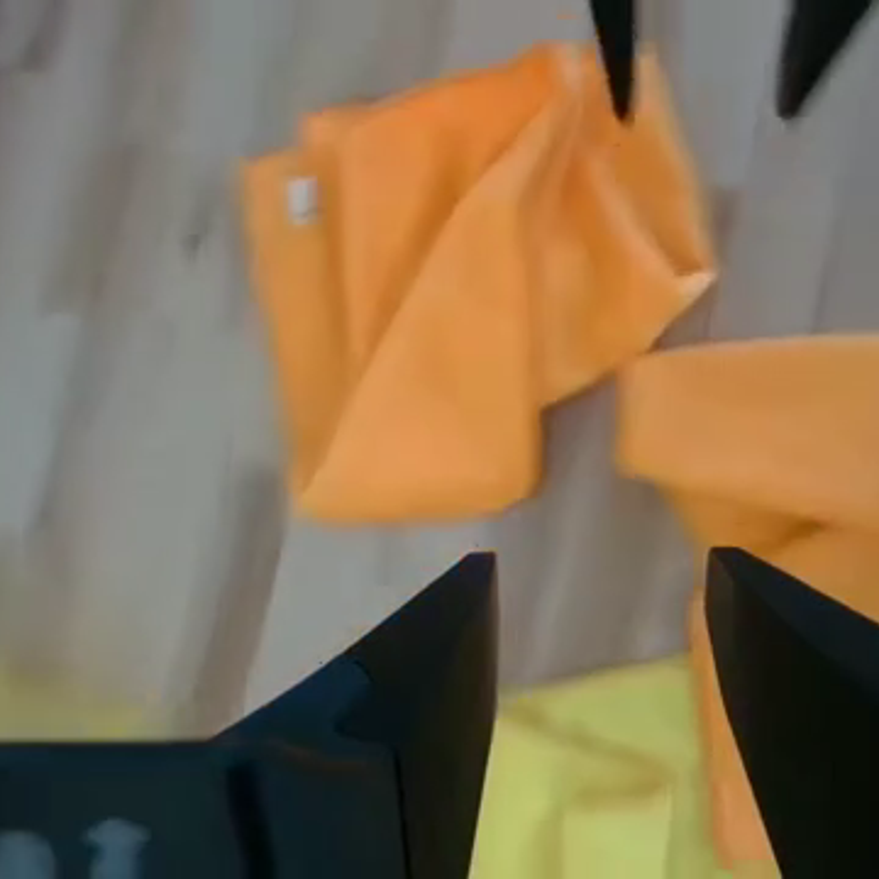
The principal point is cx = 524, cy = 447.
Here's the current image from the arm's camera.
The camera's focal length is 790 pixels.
### Please determine the vector pointing from the gripper's fingertips to the white tag, with components in inches along the camera axes (x right, y down, z forward).
(-4.6, -5.7, 10.8)

